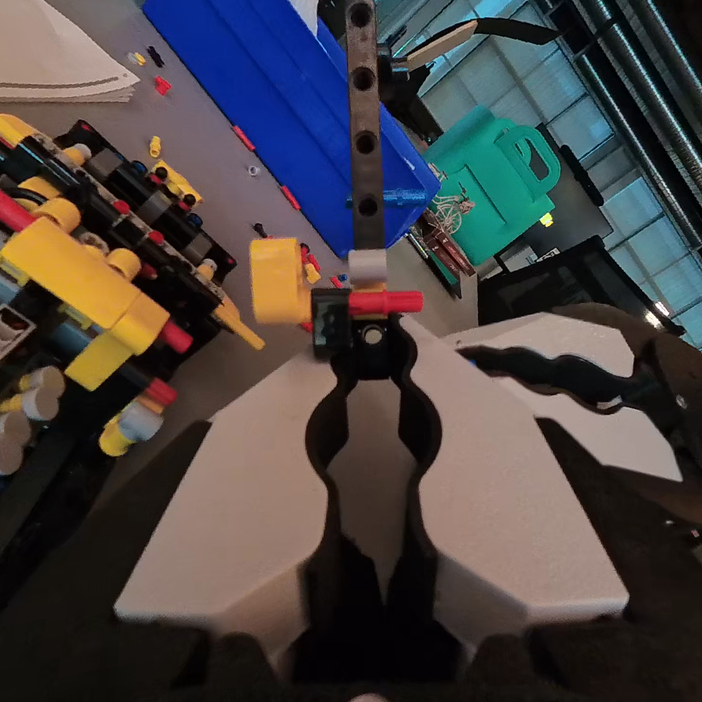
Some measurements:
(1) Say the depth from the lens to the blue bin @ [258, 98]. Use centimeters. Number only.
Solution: 45.4
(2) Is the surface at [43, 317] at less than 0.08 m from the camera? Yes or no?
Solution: No
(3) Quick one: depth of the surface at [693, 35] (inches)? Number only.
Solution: 179.3
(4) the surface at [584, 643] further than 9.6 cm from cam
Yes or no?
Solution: No
